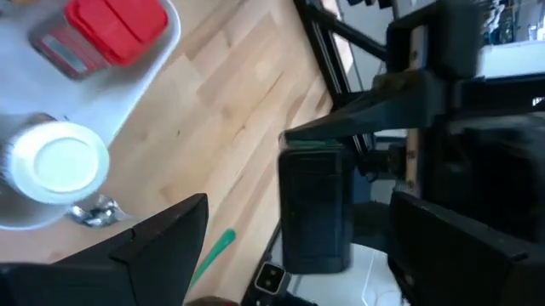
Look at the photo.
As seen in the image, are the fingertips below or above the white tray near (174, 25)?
below

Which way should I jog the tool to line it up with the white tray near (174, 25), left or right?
left

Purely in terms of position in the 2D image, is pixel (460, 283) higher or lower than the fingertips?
lower

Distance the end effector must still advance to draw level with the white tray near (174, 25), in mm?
157

